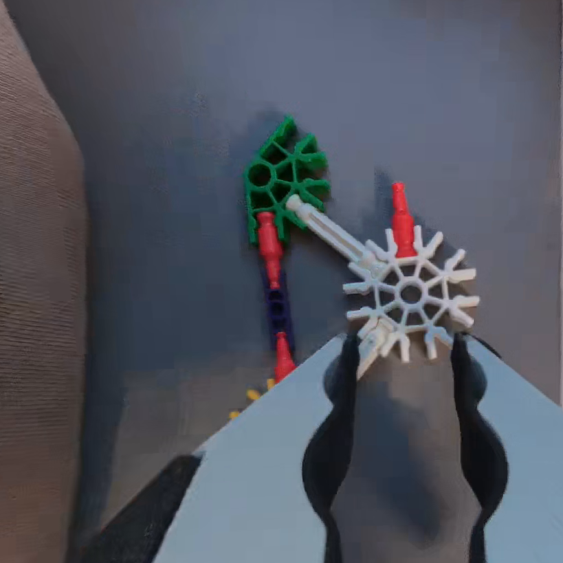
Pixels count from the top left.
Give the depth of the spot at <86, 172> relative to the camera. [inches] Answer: 7.4 in from the camera.
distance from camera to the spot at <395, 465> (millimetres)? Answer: That's 148 mm.
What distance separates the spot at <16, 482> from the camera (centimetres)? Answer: The camera is 14.0 cm from the spot at <16, 482>.
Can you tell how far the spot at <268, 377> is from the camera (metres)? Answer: It's roughly 0.162 m from the lens.
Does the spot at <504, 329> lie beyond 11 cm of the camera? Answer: yes
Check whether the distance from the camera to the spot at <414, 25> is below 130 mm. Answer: no
